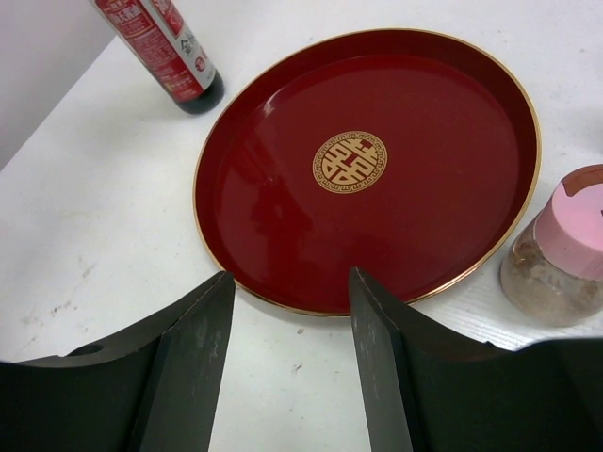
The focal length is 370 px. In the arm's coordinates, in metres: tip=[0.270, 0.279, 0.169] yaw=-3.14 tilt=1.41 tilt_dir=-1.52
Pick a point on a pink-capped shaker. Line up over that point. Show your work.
Pink-capped shaker: pixel (551, 270)
Where the gripper would land: (360, 352)
Offset right in the image ≈ 0.115 m
Offset up in the image ≈ 0.018 m
Image right, in the arm's axes = (cos(yaw), sin(yaw)) = (cos(-3.14), sin(-3.14)) = (-1.000, -0.002)
Image up, in the arm's axes = (-sin(yaw), cos(yaw)) = (0.002, -1.000)
Move = offset right * image right + offset up * image up = 0.115 * (-1.000, -0.002) + 0.018 * (0.002, -1.000) = (-0.115, -0.018) m
Target = tip + move = (0.270, 0.279) + (-0.115, -0.018) = (0.155, 0.261) m
Distance to move = sqrt((-0.115)^2 + (-0.018)^2) = 0.116 m
Lined up already (within 0.02 m)? 0.116 >= 0.02, so no
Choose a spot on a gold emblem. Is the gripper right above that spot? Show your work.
Gold emblem: pixel (350, 162)
Where the gripper would land: (360, 352)
Offset right in the image ≈ 0.007 m (measured in the arm's xy plane; from this camera angle, the point appears left of the landing spot)
Offset up in the image ≈ 0.168 m
Image right, in the arm's axes = (cos(yaw), sin(yaw)) = (cos(-3.14), sin(-3.14)) = (-1.000, -0.002)
Image up, in the arm's axes = (-sin(yaw), cos(yaw)) = (0.002, -1.000)
Move = offset right * image right + offset up * image up = 0.007 * (-1.000, -0.002) + 0.168 * (0.002, -1.000) = (-0.007, -0.168) m
Target = tip + move = (0.270, 0.279) + (-0.007, -0.168) = (0.263, 0.111) m
Distance to move = sqrt((-0.007)^2 + (-0.168)^2) = 0.168 m
Lined up (within 0.02 m)? 0.168 >= 0.02, so no
